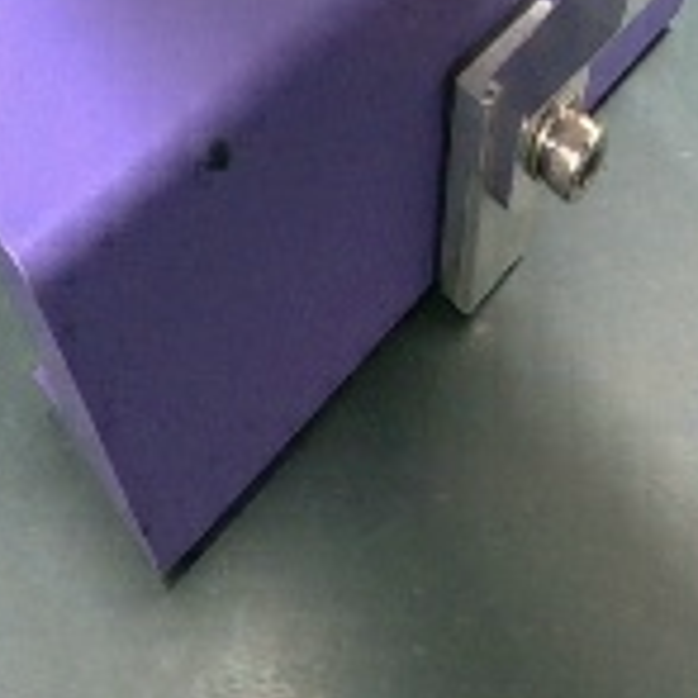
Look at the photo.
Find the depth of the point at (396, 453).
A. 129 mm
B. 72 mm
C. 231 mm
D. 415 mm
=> A. 129 mm
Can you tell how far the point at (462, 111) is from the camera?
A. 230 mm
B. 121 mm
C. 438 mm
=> B. 121 mm
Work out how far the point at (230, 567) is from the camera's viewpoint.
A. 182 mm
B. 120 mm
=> B. 120 mm
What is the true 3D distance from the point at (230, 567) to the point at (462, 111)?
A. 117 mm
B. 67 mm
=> B. 67 mm
